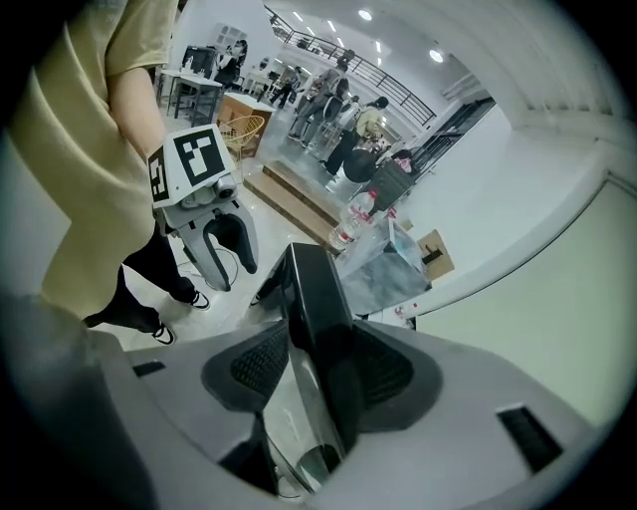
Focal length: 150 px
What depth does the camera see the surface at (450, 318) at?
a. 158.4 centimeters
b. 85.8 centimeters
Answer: b
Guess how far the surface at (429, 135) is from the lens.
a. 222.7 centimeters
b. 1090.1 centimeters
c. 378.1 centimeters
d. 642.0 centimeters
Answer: c
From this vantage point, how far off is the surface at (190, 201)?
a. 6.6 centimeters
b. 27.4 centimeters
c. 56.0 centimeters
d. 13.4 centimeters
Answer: d
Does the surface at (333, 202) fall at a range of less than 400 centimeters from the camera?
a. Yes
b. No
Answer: a
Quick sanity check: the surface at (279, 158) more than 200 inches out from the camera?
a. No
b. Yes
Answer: a
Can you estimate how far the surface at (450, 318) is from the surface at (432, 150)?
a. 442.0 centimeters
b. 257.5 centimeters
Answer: a
